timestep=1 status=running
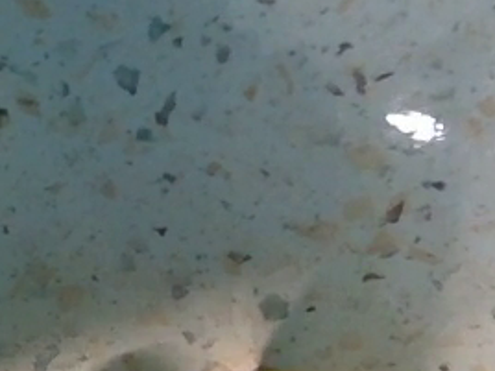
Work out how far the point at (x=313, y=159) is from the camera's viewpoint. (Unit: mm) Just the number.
81
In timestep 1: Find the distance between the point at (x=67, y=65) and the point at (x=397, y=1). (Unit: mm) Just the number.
34
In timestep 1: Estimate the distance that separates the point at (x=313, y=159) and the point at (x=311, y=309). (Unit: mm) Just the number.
20
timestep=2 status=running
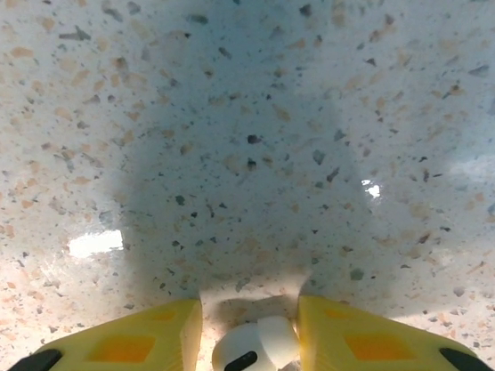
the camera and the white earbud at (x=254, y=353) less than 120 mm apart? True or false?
true
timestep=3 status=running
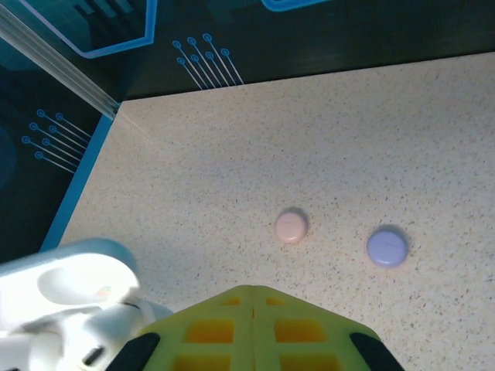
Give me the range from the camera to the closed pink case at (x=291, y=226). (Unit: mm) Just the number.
454
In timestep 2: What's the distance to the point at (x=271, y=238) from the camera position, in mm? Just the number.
82
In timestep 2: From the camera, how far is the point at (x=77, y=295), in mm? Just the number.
89
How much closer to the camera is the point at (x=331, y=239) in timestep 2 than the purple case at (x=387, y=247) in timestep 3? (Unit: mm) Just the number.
306
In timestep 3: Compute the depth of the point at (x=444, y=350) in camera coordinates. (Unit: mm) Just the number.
337
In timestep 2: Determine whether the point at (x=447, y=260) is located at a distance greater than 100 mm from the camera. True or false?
false
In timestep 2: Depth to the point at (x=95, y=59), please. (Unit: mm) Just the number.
64
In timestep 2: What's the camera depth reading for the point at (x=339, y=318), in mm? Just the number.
76
